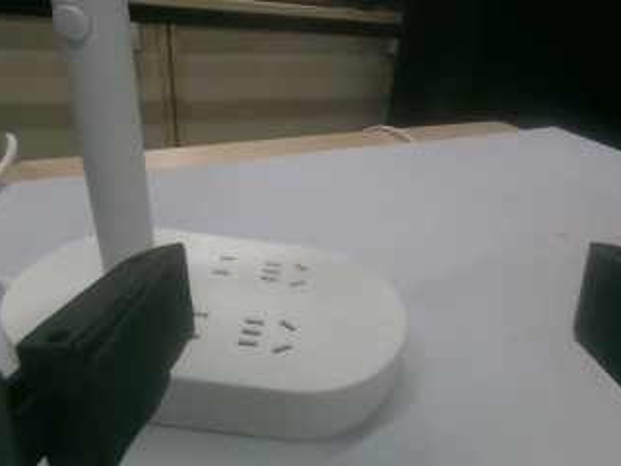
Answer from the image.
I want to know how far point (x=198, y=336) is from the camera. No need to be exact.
approx. 0.18 metres

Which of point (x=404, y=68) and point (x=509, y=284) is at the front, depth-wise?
point (x=509, y=284)

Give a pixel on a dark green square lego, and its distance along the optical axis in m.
not in view

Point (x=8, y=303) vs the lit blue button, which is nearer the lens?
lit blue button not visible

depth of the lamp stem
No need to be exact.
approx. 0.14 metres

